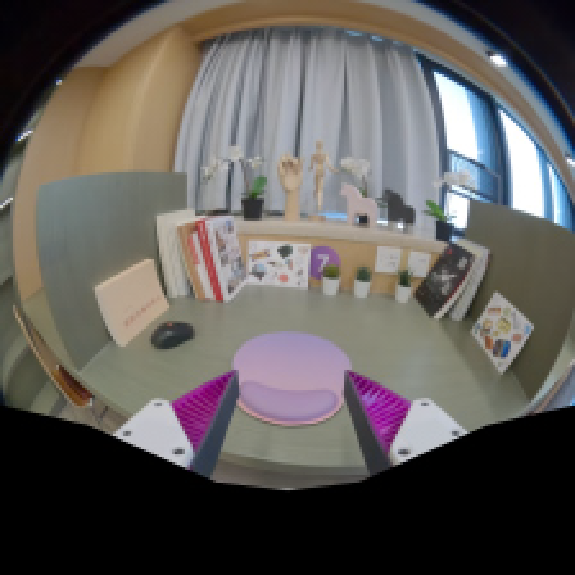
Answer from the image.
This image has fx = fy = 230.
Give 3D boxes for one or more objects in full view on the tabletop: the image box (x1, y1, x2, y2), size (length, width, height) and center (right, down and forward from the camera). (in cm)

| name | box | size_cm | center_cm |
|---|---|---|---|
| purple mouse pad | [234, 331, 352, 426] | [23.9, 21.4, 2.0] | [0.5, 15.1, 40.0] |

